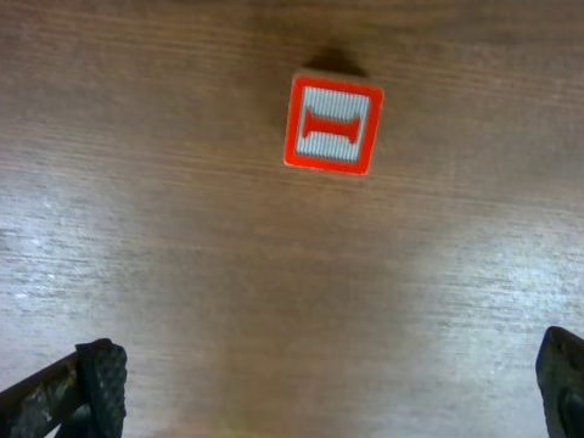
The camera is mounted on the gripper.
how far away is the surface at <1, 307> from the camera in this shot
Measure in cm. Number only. 21.0
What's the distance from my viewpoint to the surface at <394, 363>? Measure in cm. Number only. 21.1
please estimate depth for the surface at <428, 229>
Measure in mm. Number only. 176
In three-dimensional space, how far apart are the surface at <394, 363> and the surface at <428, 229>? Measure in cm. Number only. 8.2
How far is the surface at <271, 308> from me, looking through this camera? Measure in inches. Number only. 7.9
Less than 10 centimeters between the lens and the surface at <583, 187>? nope
